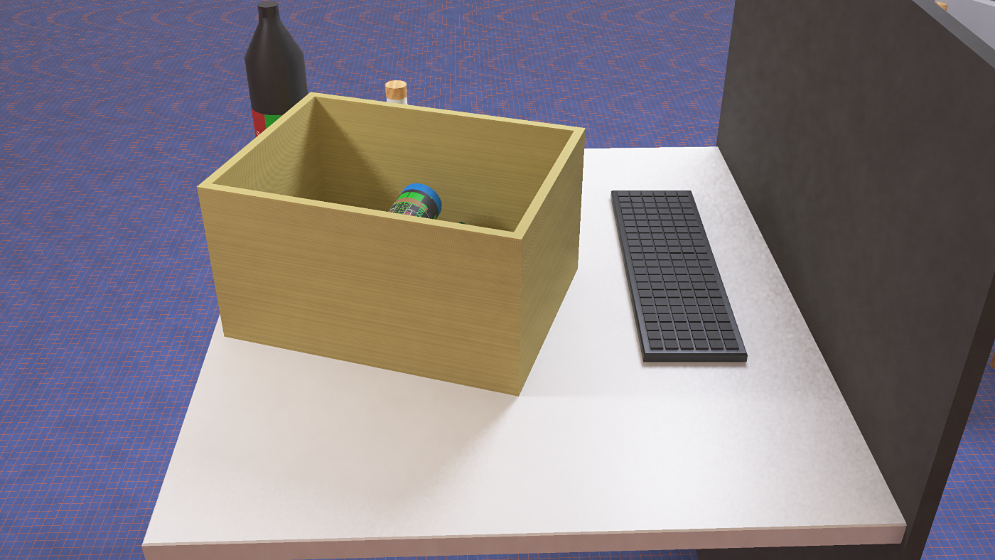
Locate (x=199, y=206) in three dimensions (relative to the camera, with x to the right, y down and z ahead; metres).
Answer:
(-0.947, -0.234, 3.201)

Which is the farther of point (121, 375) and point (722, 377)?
point (121, 375)

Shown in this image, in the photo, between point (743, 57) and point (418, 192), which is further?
point (743, 57)

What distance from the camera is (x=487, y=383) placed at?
1216 millimetres

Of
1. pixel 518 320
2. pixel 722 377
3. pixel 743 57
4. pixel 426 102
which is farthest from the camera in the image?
pixel 426 102

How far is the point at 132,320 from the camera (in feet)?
8.787

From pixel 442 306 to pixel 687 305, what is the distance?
36.1cm

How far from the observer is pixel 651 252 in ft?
4.780

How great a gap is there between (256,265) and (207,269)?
1746 millimetres

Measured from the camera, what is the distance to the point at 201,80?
407.4cm

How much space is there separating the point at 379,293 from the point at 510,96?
285.5 cm

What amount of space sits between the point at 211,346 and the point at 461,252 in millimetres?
386

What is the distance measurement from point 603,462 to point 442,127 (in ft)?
1.728

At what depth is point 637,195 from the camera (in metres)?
1.602

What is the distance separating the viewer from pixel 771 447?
1139 millimetres

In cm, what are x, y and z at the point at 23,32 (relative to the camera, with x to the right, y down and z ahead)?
(-214.0, -111.7, 454.7)

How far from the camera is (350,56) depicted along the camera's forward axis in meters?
4.302

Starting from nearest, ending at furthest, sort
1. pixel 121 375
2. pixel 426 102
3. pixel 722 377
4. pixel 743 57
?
pixel 722 377, pixel 743 57, pixel 121 375, pixel 426 102

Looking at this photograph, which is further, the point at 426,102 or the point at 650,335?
the point at 426,102

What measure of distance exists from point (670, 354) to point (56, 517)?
145.9 centimetres

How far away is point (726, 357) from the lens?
1263 mm

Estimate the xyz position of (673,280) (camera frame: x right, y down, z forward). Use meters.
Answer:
(0.243, 0.000, 1.395)

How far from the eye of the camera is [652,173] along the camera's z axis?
170.1 centimetres
